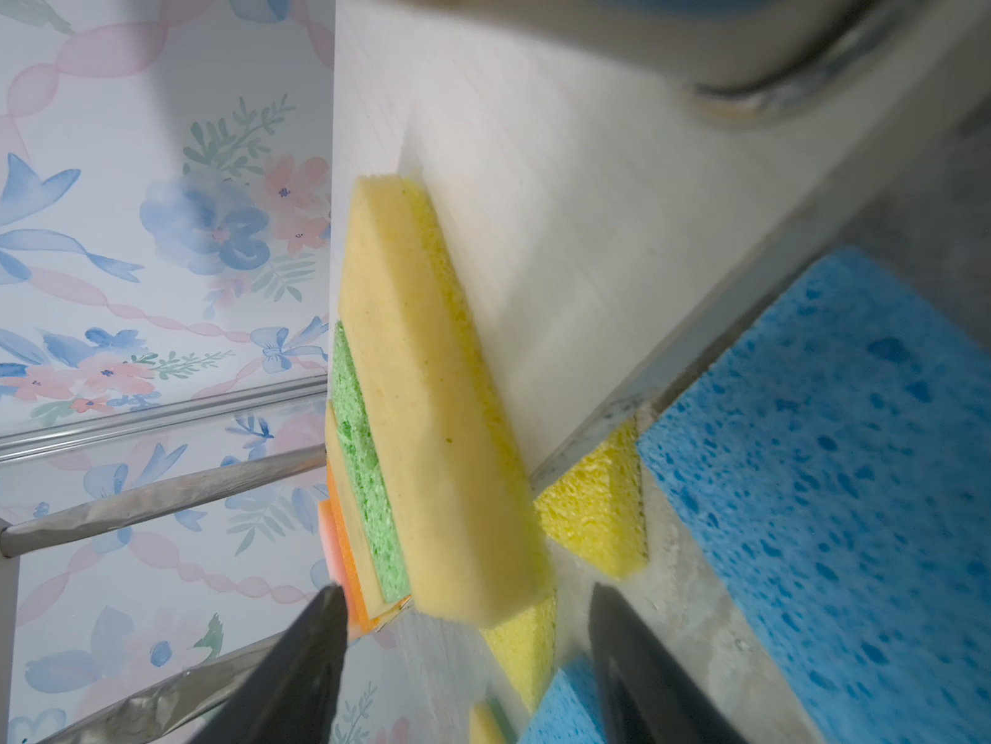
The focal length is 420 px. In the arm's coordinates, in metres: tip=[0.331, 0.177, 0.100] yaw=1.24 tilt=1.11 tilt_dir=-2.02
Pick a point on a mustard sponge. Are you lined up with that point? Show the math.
Mustard sponge: at (419, 399)
Where the gripper would land if lowered straight down: (507, 596)
Offset right in the picture: about -0.035 m
Offset up in the picture: about 0.035 m
Picture right, in the arm's axes = (cos(yaw), sin(yaw)) = (cos(1.24), sin(1.24)) = (0.325, 0.946)
Picture up, in the arm's axes = (-sin(yaw), cos(yaw)) = (-0.946, 0.325)
Move = offset right * picture right + offset up * picture up = -0.035 * (0.325, 0.946) + 0.035 * (-0.946, 0.325) = (-0.044, -0.022) m
Goal = tip + move = (0.331, 0.177) + (-0.044, -0.022) = (0.287, 0.155) m
Distance to move = sqrt((-0.044)^2 + (-0.022)^2) = 0.049 m
Lined up (within 0.02 m)? 0.049 >= 0.02, so no
